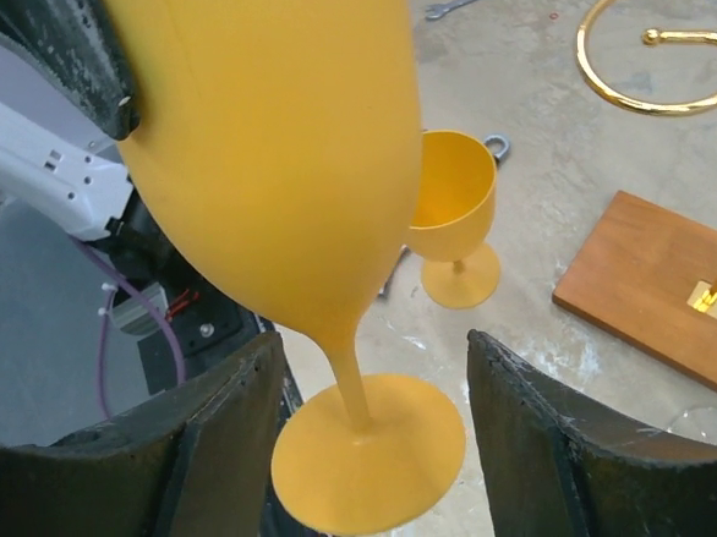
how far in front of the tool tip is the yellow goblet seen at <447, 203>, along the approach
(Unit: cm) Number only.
23.0
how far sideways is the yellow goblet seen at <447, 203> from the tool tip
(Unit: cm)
5.6 right
